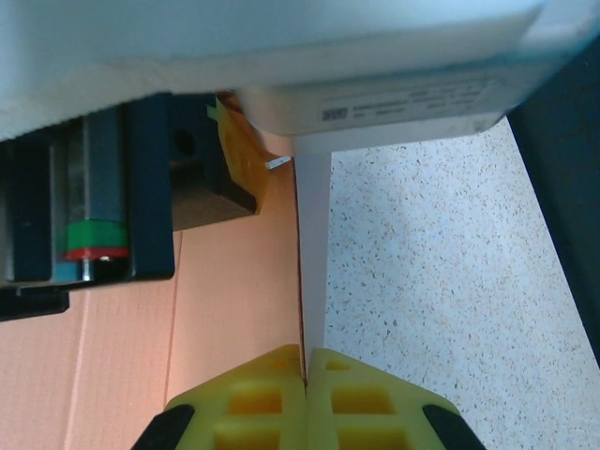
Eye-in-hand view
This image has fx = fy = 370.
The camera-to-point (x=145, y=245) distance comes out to 0.06 m.
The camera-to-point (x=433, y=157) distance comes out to 0.32 m.
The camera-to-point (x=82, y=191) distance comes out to 0.05 m.
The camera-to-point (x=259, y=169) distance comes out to 0.13 m.
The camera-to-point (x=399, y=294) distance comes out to 0.27 m.
